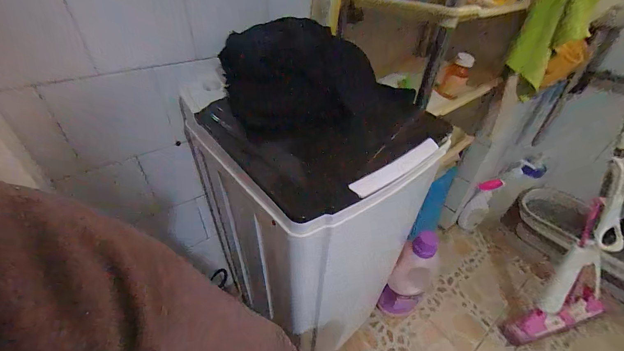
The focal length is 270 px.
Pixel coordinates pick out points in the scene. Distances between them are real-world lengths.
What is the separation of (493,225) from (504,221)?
45 millimetres

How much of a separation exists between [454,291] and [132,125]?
3.327 feet

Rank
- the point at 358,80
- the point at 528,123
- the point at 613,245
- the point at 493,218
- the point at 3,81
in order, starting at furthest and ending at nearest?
the point at 493,218
the point at 528,123
the point at 613,245
the point at 358,80
the point at 3,81

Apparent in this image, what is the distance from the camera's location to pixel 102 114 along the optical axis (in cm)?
44.4

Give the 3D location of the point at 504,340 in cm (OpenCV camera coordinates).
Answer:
(55.6, 47.9, 78.5)

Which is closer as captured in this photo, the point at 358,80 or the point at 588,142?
the point at 358,80

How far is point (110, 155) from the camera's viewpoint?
0.490 metres

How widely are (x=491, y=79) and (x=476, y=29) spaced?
0.479 ft

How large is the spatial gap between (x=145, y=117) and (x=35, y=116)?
142 mm

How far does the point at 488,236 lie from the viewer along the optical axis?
1052mm

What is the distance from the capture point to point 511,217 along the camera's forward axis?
3.473ft

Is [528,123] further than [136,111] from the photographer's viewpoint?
Yes

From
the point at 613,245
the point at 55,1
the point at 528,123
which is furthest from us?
the point at 528,123

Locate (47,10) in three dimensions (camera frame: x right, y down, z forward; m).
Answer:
(-0.327, -0.204, 0.335)

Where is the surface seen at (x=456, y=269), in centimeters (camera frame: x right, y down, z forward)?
(50.9, 33.2, 96.0)

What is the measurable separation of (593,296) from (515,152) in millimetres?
497

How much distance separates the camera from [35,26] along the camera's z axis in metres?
0.345

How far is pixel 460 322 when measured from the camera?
32.73 inches

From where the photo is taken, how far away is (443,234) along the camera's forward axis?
1066 millimetres

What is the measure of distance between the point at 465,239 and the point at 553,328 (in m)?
0.342

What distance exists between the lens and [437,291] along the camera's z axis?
35.44 inches

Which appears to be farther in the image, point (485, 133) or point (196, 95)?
point (485, 133)

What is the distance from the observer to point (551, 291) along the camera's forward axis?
75.9 cm
